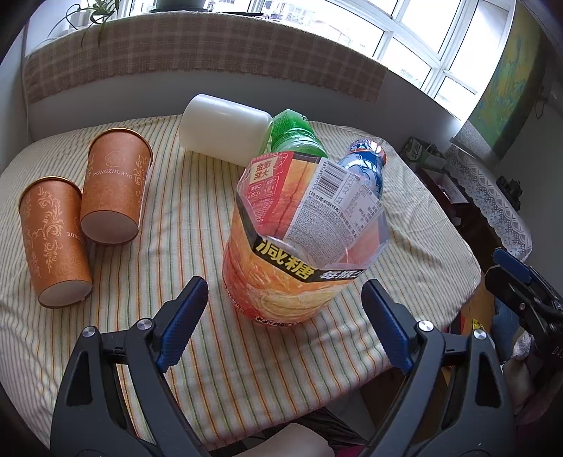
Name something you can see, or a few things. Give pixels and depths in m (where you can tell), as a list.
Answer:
- orange cut-bottle cup [298,246]
- blue bottle cup [366,165]: 0.213 m
- white cup [225,128]: 0.211 m
- green bottle cup [297,135]: 0.227 m

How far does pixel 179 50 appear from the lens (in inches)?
11.11

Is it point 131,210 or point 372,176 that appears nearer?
point 131,210

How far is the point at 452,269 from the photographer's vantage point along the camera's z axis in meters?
0.253

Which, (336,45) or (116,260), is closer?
(116,260)

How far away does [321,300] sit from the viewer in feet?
0.356

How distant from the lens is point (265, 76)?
1.299 feet

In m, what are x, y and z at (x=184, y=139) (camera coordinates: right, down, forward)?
(-0.111, -0.096, 0.217)

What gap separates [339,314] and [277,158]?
137 millimetres

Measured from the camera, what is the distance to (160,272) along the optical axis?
0.488ft

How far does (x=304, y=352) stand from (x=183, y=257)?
0.398 feet

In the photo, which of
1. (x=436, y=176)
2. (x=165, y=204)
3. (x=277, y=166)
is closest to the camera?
(x=277, y=166)

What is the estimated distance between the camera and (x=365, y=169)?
0.210 m

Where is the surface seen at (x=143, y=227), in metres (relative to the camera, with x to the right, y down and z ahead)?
(-0.126, 0.004, 0.167)

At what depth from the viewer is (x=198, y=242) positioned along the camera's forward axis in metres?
0.178

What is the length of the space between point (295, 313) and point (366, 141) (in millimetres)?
270

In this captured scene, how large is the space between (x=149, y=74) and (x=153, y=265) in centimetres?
39.2

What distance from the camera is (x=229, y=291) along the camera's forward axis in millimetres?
136
